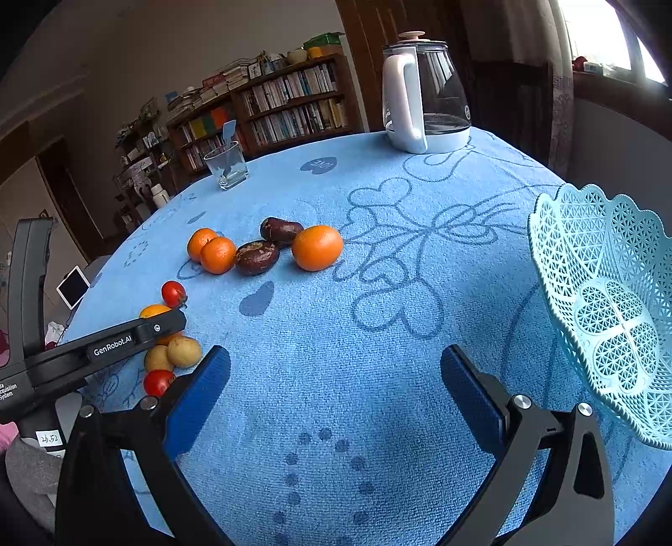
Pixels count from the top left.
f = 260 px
A sideways reach starts at the tomato at (x=173, y=292) and ends at the orange at (x=318, y=245). Which image direction is that, right or left?
=> right
Looking from the camera, on which side of the orange at (x=318, y=245) would you fail to find the kettle, right or left?
=> left
Suppose each object is pasted where the other one was. Is the tomato at (x=173, y=292) now to the right or left of the kettle?
=> right
